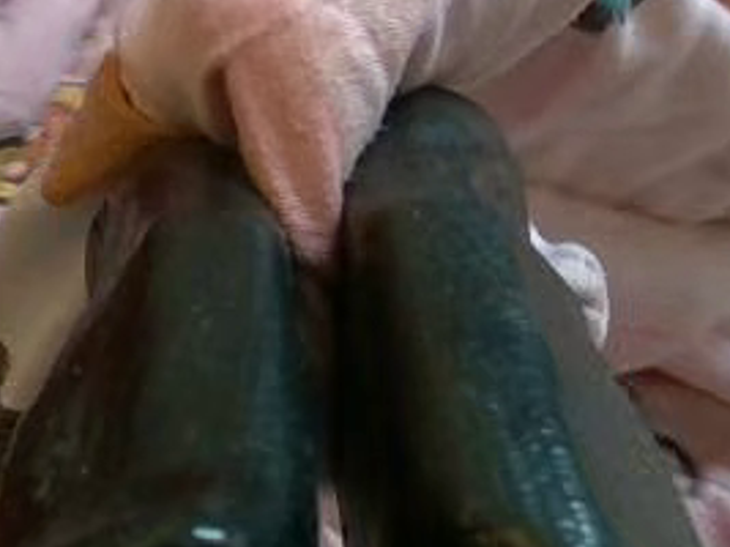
Q: distance from camera to pixel (x=39, y=181), in centimetres? Tell me briefly.
A: It's roughly 10.9 cm from the lens.
Q: distance from camera to pixel (x=419, y=272), in centimetres? Tell me briefly.
A: It's roughly 6.6 cm from the lens.
Q: distance from camera to pixel (x=102, y=118), in centimetres? Tell me briefly.
A: It's roughly 9.3 cm from the lens.
